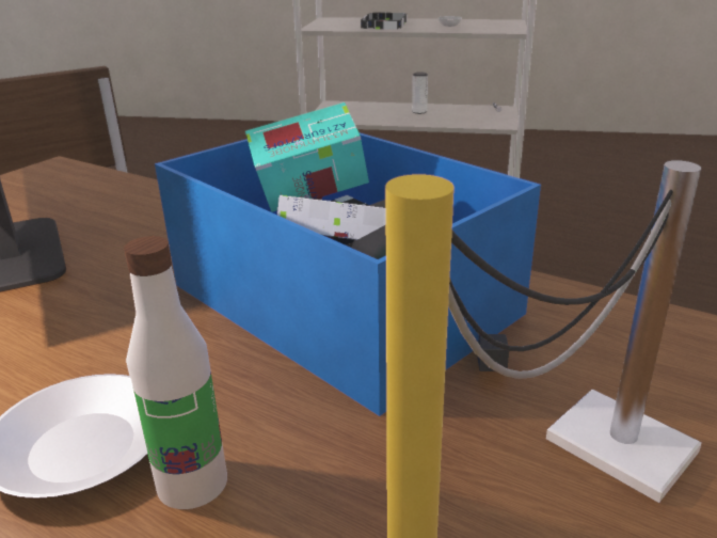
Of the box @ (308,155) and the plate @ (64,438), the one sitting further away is the box.
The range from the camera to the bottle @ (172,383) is 49.7 cm.
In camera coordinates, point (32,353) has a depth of 76.3 cm.
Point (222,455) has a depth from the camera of 56.8 cm.
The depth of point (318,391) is 68.9 cm.
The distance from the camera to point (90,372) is 73.0 cm.
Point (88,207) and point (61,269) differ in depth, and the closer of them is point (61,269).
